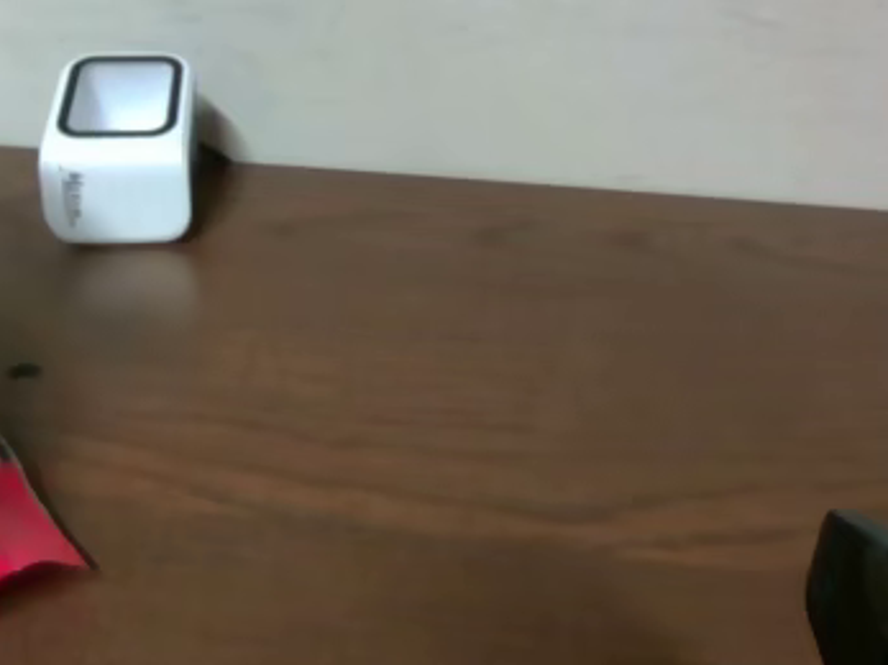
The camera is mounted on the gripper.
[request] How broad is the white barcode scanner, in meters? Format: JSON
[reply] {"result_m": 0.09}
